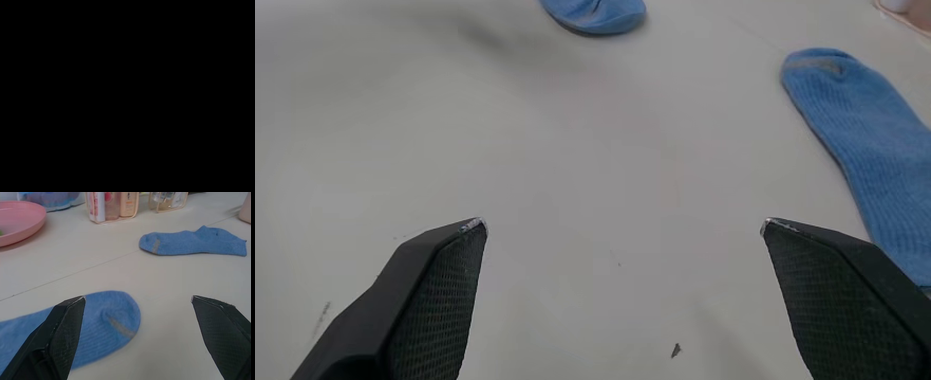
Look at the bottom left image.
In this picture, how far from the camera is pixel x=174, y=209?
45.4 cm
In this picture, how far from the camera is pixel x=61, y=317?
6.7 cm
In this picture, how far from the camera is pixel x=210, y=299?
8.6 cm
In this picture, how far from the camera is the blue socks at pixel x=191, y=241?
29.6 cm
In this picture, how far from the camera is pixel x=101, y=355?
14.1 cm
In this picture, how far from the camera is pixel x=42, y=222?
31.4 cm
